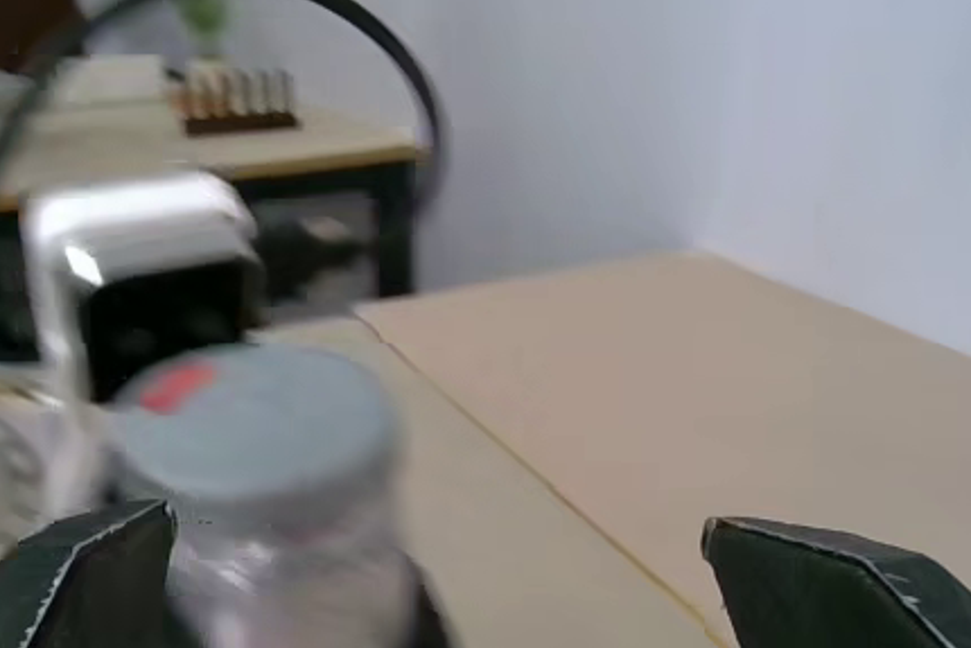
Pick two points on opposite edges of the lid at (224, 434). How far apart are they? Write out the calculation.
True size ≈ 4.9 cm
Edge pixels: (114, 434), (398, 434)
Size in pixels = 398 − 114 = 284 px
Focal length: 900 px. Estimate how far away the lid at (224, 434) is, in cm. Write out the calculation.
Distance from the camera = focal length × true size / size in pixels = 900 × 4.9 / 284 = 15.5 cm
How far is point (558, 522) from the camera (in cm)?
50.5
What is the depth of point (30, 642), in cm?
6.6
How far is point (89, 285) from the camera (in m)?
0.180
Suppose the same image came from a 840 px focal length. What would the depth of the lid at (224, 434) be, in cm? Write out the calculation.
Distance from the camera = focal length × true size / size in pixels = 840 × 4.9 / 284 = 14.5 cm
